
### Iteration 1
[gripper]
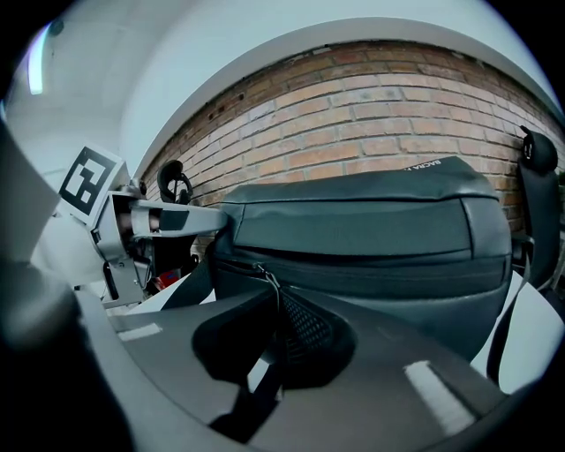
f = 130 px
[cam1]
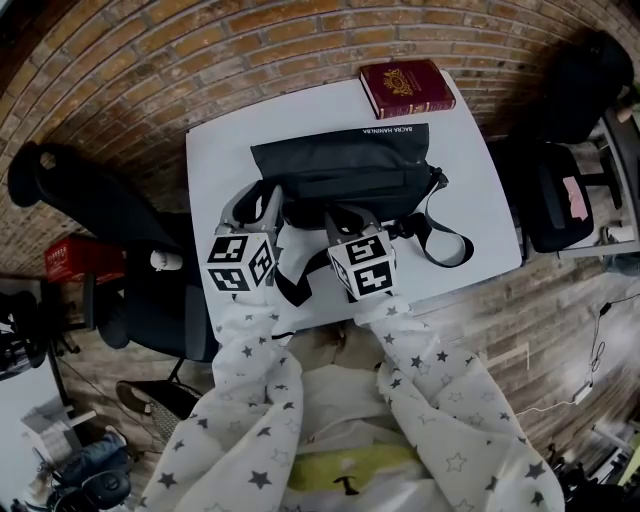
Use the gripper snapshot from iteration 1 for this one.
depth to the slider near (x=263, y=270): 11.7 centimeters
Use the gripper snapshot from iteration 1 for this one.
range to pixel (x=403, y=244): 6.4 centimeters

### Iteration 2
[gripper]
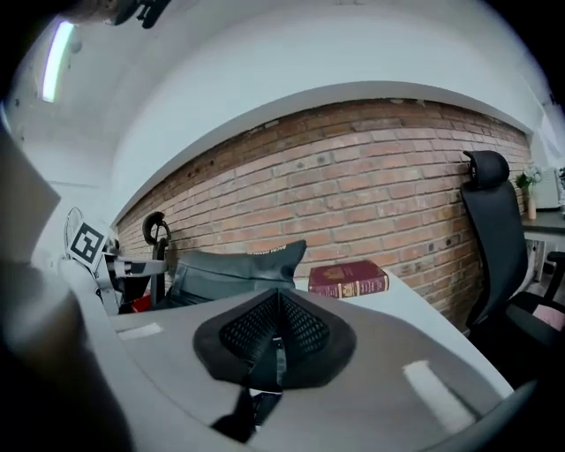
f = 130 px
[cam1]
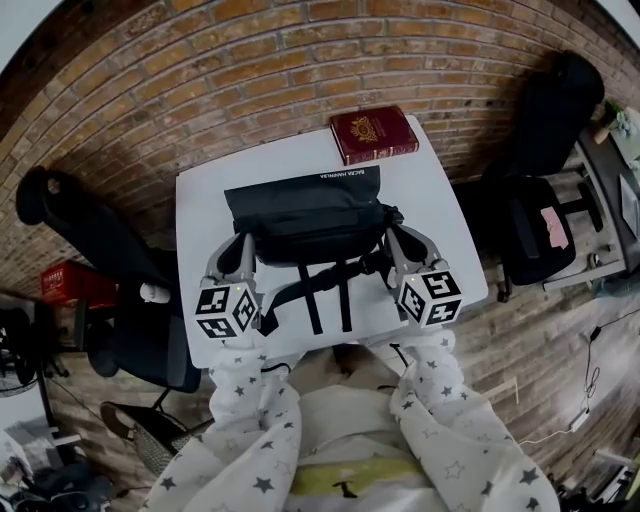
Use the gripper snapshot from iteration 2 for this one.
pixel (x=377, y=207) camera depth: 42.3 centimeters
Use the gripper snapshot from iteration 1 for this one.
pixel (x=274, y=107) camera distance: 39.5 centimeters
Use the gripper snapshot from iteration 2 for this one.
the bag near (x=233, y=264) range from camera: 20.3 centimeters
